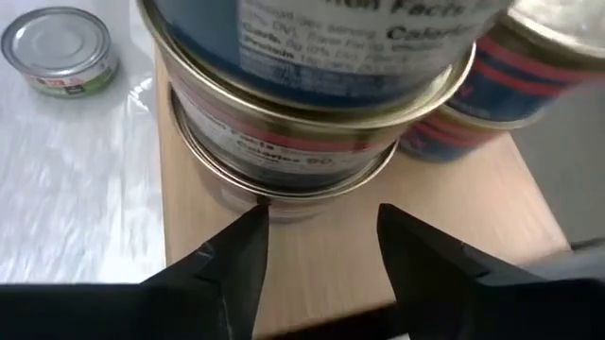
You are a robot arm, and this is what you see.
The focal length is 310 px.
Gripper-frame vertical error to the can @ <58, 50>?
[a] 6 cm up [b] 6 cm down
[a]
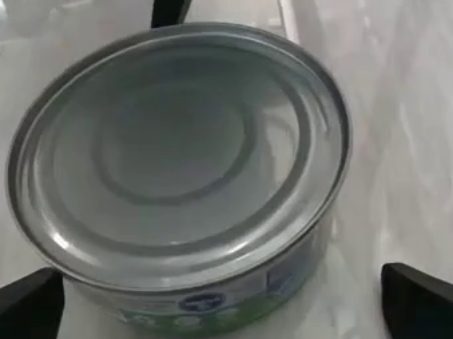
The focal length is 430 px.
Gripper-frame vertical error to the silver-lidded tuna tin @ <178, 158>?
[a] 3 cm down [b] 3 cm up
[b]
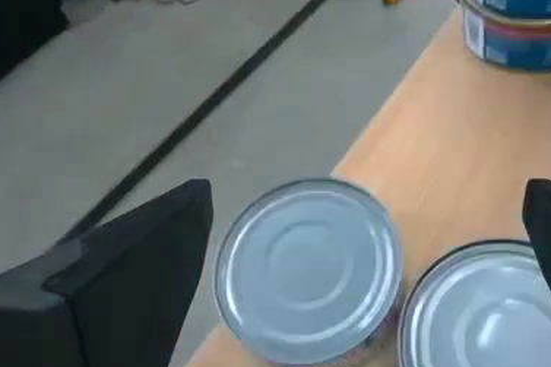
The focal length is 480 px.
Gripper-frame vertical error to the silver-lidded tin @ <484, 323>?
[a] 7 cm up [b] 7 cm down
[b]
